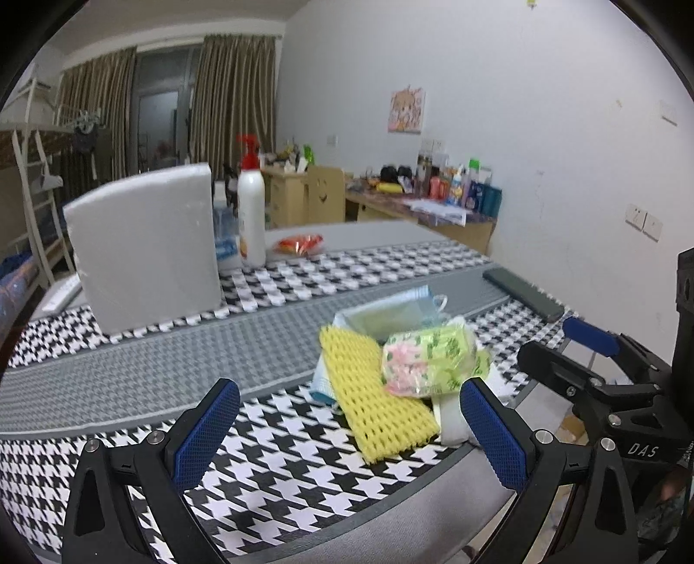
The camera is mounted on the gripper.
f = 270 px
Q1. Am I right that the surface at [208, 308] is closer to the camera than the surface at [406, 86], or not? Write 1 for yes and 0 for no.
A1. 1

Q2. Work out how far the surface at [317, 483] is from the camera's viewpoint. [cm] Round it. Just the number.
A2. 14

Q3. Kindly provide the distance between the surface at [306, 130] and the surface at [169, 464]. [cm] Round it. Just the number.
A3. 304

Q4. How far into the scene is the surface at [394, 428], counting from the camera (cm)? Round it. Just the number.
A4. 17

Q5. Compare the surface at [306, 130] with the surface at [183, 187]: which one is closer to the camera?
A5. surface at [183, 187]

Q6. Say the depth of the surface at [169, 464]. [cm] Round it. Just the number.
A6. 5

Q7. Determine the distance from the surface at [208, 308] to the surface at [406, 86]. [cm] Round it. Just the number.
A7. 175

